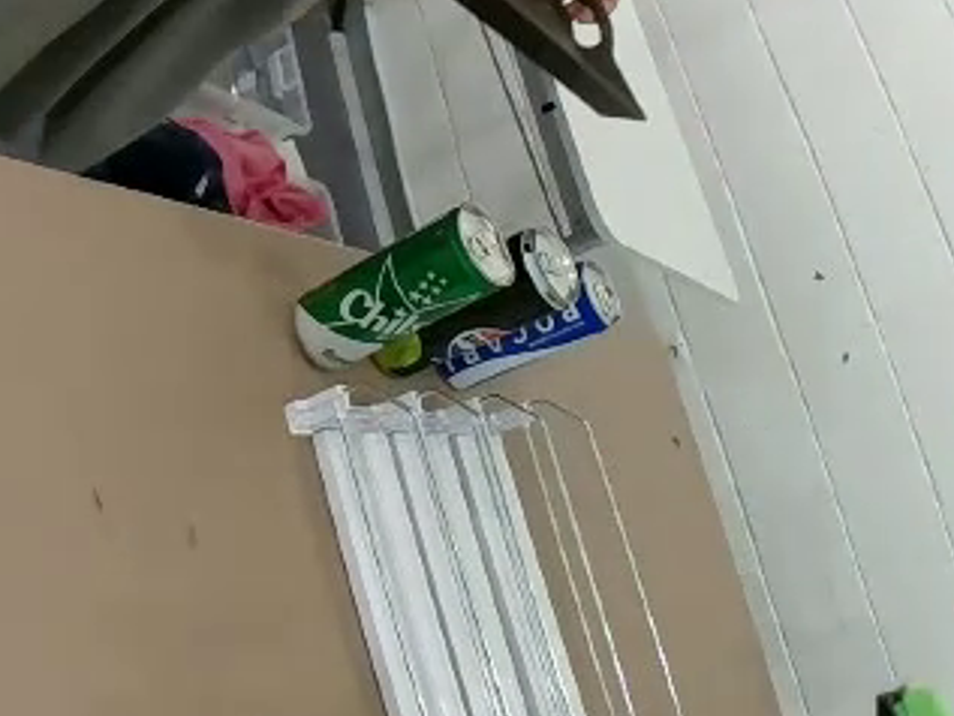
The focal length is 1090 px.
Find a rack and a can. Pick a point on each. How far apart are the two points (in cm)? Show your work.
Rack: at (461, 515), depth ≈ 71.3 cm
Can: at (455, 260), depth ≈ 58.1 cm
Offset in the image plane ≈ 15.3 cm
Depth offset = 71.3 − 58.1 = 13.2 cm
Distance = √(offset in the image plane² + depth offset²) = √(15.3² + 13.2²) = 20.2 cm
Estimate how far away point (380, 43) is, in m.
2.648
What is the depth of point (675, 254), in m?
1.489
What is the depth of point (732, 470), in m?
2.190
